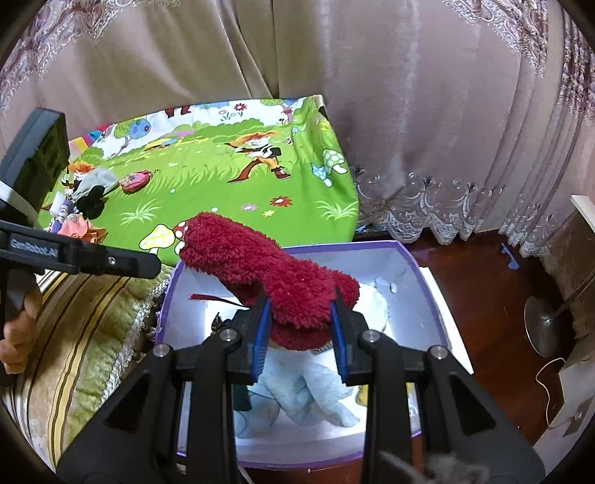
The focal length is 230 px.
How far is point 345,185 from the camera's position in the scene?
37.5 cm

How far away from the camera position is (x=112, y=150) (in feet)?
1.889

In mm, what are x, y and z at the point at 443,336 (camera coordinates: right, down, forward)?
(163, 120, 205)

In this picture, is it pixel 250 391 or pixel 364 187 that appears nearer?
pixel 250 391

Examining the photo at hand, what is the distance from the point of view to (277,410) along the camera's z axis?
8.69 inches

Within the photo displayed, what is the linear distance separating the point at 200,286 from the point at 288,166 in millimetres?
284

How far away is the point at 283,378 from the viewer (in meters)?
0.225

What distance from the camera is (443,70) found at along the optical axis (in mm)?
461

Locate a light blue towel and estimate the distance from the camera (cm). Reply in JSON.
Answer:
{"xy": [308, 390], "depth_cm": 21.7}

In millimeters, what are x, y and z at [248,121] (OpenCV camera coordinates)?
(-161, -338, 640)

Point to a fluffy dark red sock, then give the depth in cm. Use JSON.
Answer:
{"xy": [268, 268], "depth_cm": 11.6}

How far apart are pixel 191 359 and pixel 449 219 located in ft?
3.692

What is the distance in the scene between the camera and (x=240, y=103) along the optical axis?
67.2 centimetres

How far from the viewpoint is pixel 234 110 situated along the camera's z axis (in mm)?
666

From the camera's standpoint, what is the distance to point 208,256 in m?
0.114

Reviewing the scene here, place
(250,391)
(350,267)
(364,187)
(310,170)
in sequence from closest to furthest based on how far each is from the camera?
(250,391)
(350,267)
(310,170)
(364,187)

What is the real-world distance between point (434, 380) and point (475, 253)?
1.444m

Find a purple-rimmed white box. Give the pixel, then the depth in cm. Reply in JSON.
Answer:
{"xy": [427, 282], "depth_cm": 25.0}

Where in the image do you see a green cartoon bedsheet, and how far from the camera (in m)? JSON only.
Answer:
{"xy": [231, 178], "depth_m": 0.411}

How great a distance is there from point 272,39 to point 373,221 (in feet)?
2.694

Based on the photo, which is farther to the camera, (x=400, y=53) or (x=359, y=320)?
(x=400, y=53)
